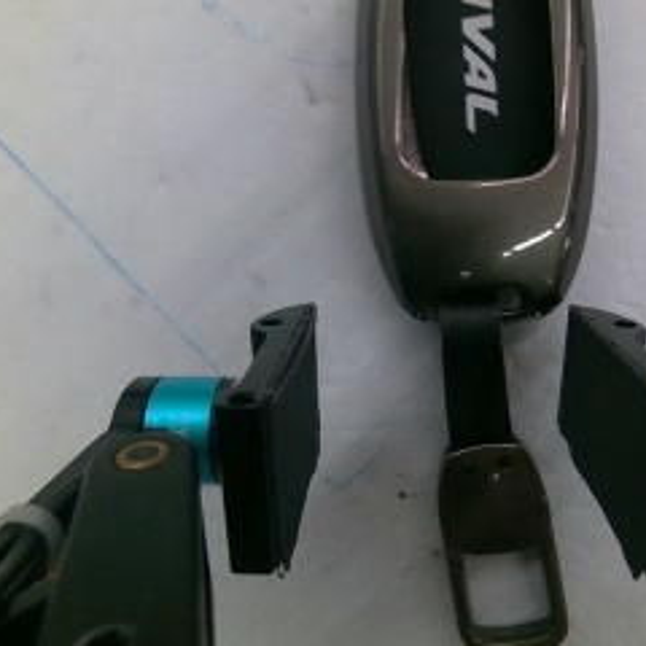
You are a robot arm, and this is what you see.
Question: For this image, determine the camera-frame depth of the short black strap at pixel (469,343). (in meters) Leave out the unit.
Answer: 0.103

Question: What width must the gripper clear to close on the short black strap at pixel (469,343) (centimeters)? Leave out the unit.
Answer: 1.0

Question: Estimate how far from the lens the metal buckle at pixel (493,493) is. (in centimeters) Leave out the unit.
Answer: 10.9

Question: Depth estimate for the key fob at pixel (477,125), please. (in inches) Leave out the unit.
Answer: 3.9

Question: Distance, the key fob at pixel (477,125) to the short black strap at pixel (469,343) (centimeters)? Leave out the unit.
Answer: 3.7

